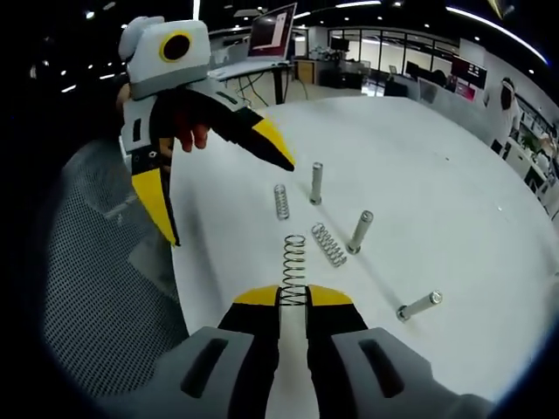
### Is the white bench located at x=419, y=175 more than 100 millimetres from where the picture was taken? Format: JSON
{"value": true}

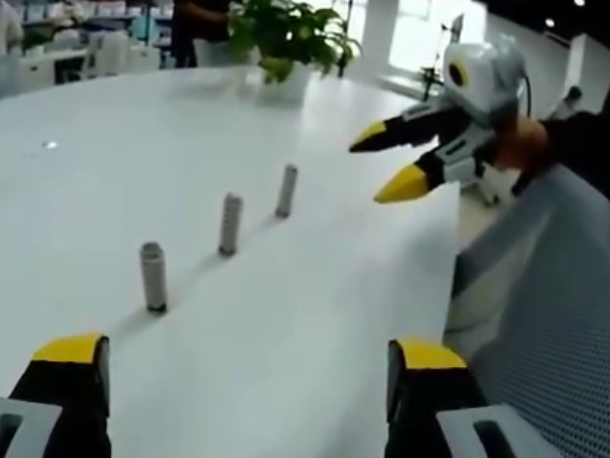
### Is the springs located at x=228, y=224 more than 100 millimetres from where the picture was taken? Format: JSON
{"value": true}

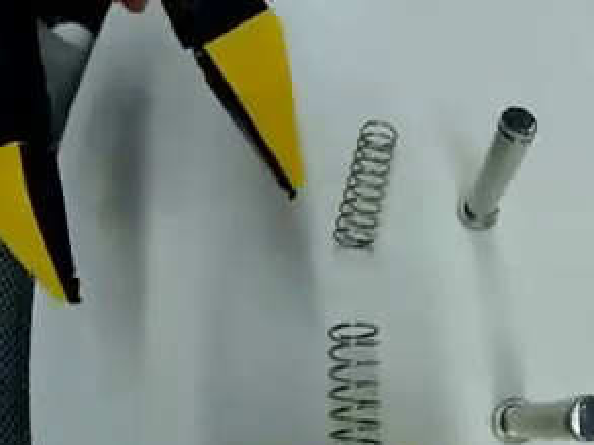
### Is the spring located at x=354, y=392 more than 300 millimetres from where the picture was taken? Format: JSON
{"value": false}

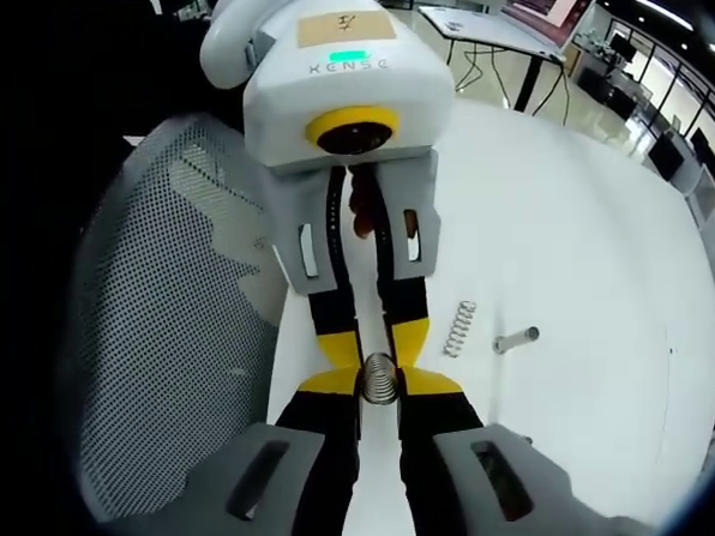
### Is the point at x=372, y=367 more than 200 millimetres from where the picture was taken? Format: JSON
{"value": false}

